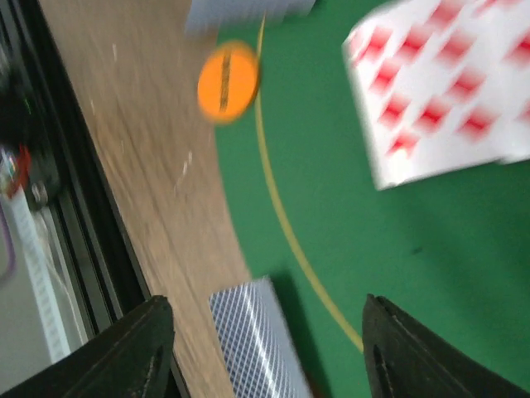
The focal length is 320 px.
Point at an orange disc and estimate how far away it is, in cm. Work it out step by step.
Position in the image: (227, 89)
Endpoints: (228, 42), (228, 122)
Size in the image = 122 − 42 = 80 px
Actual size ≈ 5.6 cm
Distance = focal length × actual size / size in the image = 320 × 5.6 / 80 = 22.4 cm
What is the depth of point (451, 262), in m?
0.14
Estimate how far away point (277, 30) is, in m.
0.20
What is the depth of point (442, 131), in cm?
14.4
